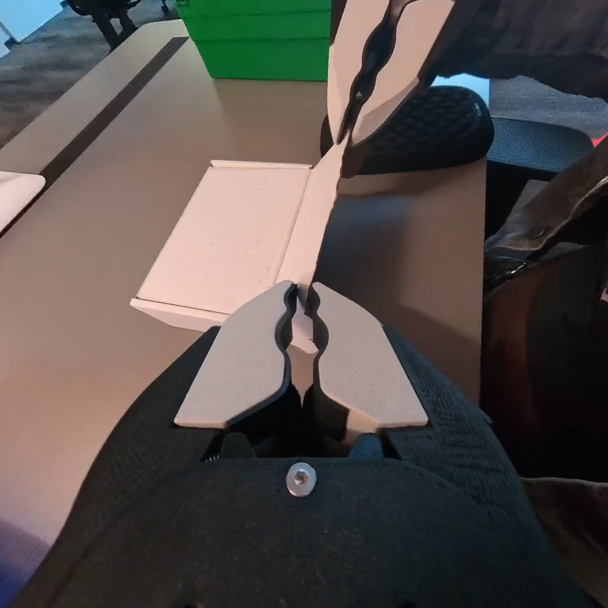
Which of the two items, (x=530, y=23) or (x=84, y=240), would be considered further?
(x=84, y=240)

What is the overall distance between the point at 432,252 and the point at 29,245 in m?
0.47

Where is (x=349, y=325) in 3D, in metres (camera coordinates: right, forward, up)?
(0.017, 0.096, -0.008)

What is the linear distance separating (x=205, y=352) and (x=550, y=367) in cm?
23.8

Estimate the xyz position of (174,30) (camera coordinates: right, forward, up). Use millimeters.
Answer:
(-292, 575, 616)

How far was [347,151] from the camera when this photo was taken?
189mm

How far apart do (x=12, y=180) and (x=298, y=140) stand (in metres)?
0.44

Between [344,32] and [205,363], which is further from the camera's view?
[344,32]

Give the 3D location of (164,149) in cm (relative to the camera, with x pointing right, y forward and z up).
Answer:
(-20.3, 37.0, 22.5)

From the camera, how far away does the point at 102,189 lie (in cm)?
35.0

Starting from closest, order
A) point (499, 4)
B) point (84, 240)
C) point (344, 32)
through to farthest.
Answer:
point (344, 32) < point (499, 4) < point (84, 240)

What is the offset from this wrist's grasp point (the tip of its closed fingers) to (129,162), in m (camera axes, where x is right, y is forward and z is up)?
(-0.253, 0.226, 0.196)

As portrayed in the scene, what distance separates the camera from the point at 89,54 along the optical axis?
8.561ft

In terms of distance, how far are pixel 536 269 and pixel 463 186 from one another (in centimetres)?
10.6

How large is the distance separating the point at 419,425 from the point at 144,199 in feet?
1.27

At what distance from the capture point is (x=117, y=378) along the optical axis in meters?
0.22

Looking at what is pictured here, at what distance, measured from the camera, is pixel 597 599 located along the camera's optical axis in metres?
0.13

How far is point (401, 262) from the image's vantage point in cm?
23.1

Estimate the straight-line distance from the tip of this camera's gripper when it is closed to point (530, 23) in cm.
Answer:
30.0

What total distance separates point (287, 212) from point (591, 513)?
24.9cm

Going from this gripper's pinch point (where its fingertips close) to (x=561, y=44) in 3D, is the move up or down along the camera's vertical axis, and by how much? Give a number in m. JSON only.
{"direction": "up", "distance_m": 0.214}

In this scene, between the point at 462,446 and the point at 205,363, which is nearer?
the point at 462,446

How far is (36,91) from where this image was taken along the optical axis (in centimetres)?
241.9

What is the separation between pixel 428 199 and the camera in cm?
25.8

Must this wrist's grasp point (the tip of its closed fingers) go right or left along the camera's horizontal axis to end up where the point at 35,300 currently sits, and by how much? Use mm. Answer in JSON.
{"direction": "left", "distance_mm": 292}

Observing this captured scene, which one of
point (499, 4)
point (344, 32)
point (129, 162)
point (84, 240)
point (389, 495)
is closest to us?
point (389, 495)

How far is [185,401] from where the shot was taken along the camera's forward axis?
69 millimetres
